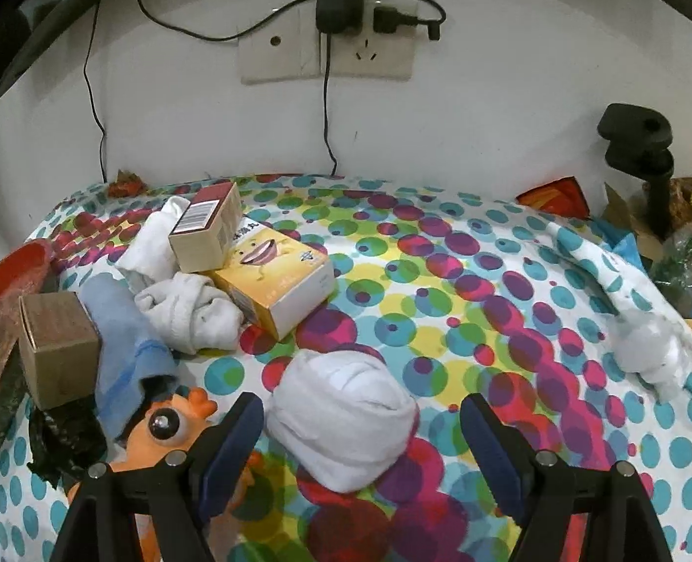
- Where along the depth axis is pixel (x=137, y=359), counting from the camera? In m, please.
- 0.120m
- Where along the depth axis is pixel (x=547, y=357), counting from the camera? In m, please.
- 0.154m
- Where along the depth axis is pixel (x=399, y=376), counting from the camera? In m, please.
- 0.152m
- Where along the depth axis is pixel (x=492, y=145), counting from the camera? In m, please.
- 0.264m
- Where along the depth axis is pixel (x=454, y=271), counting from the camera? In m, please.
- 0.211m
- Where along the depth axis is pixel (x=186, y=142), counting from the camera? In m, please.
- 0.316m
